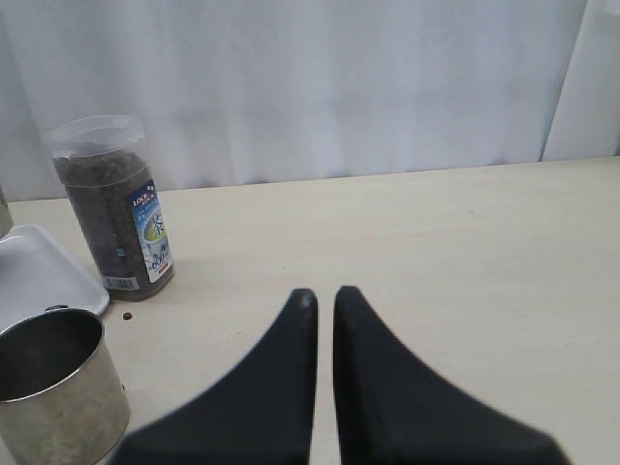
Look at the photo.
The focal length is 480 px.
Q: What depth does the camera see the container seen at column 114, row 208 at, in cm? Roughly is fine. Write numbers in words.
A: Forty-three centimetres
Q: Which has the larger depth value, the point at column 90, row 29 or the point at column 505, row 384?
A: The point at column 90, row 29
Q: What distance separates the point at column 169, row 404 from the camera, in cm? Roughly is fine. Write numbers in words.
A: Thirty-six centimetres
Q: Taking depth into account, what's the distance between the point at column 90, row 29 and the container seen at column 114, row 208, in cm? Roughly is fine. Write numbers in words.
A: Thirty-one centimetres
